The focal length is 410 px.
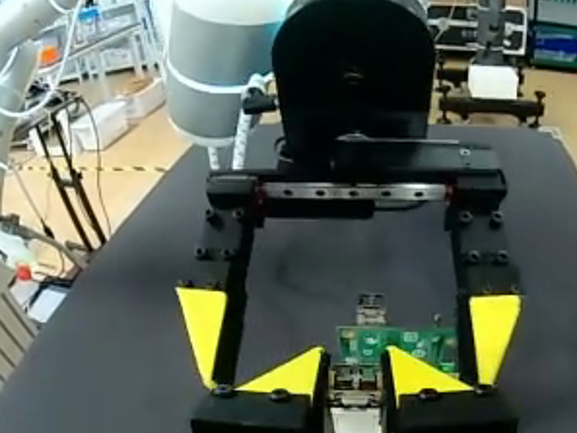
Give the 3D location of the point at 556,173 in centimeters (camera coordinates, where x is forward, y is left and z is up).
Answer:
(51.2, -39.3, 6.3)

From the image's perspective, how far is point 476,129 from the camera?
65.2cm

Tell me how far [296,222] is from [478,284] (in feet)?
1.339

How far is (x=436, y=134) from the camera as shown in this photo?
25.70 inches

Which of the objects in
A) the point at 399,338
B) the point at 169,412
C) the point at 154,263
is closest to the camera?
the point at 399,338

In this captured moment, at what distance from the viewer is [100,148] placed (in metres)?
2.953

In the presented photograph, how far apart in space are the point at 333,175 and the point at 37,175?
11.119 feet

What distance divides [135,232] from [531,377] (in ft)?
1.732

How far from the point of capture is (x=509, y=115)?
2.072 metres

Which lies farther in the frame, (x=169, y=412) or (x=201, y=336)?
(x=169, y=412)

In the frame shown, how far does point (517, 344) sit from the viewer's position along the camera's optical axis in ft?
1.045

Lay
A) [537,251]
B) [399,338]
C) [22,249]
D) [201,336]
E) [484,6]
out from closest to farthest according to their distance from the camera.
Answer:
[201,336]
[399,338]
[537,251]
[22,249]
[484,6]

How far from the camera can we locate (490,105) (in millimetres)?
2072

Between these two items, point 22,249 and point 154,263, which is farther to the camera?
point 22,249

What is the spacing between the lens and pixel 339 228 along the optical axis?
1.651 feet

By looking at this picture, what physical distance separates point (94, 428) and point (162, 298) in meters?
0.174

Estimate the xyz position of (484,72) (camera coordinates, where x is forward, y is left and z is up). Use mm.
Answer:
(2097, -1121, 853)

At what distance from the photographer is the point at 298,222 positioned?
526 mm

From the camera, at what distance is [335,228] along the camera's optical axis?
505 mm

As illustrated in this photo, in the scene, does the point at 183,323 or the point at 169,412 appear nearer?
the point at 169,412

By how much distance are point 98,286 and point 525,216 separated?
0.553m

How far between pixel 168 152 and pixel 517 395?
104.39 inches

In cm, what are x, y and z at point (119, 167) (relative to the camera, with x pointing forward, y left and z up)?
(264.3, 117.3, 31.8)
